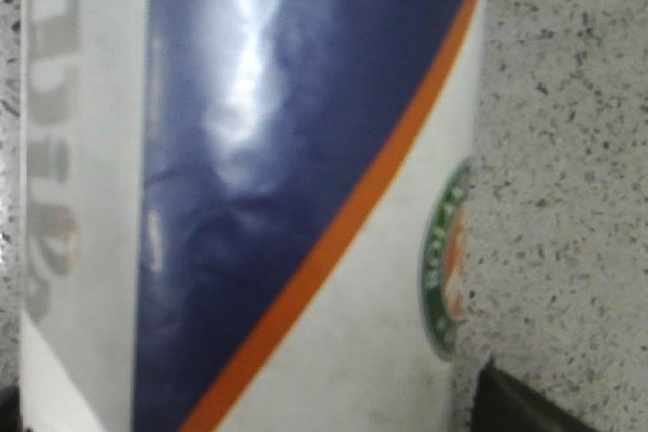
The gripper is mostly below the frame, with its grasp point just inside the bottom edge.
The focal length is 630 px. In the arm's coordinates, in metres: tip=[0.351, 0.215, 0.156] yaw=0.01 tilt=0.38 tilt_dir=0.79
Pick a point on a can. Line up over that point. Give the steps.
Can: at (246, 133)
Going straight down, the gripper lands at: (256, 425)
Offset right in the picture ≈ -0.011 m
Offset up in the picture ≈ 0.050 m
Picture right, in the arm's axes = (cos(yaw), sin(yaw)) = (cos(0.01), sin(0.01)) = (1.000, 0.010)
Picture up, in the arm's axes = (-sin(yaw), cos(yaw)) = (-0.010, 1.000)
Move = offset right × picture right + offset up × picture up = -0.011 × (1.000, 0.010) + 0.050 × (-0.010, 1.000) = (-0.011, 0.050) m
New position = tip + move = (0.351, 0.215) + (-0.011, 0.050) = (0.340, 0.265) m
Length of the move = √((-0.011)² + 0.050²) = 0.051 m
Already lined up (within 0.02 m)? 0.051 ≥ 0.02, so no
